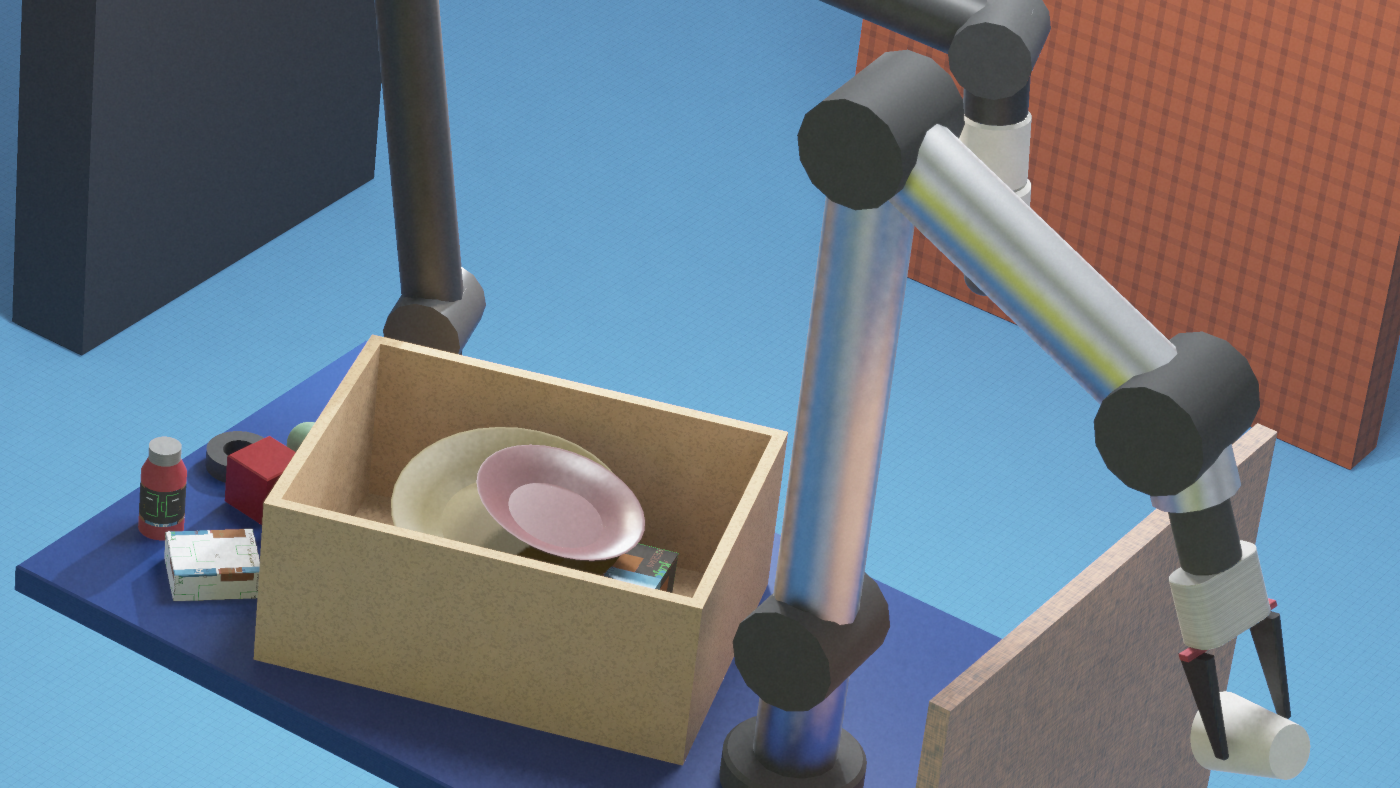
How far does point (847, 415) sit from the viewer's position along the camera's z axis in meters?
4.095

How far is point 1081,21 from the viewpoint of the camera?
6053 millimetres

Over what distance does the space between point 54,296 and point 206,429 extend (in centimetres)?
26.6

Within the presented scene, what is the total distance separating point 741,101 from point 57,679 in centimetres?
162.9

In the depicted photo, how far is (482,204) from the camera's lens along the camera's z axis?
6.427m

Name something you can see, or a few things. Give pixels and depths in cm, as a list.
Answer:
- cube (255,475): 457.8 cm
- plate (560,502): 445.4 cm

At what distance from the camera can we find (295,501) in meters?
4.391

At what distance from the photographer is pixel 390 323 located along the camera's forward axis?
4649 millimetres

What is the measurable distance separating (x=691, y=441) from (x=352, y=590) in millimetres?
370

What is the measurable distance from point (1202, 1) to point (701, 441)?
1.618 meters

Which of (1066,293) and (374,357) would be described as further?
(374,357)

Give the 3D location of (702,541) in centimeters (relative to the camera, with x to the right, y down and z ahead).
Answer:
(0.2, 13.7, 458.4)

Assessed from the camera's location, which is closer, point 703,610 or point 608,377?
point 703,610

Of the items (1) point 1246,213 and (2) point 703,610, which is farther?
(1) point 1246,213

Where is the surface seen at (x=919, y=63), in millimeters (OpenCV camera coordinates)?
(177, -267, 3990)

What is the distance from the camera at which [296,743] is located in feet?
17.797

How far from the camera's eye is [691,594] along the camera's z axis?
457.2cm

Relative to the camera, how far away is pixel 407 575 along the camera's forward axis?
4.330 metres
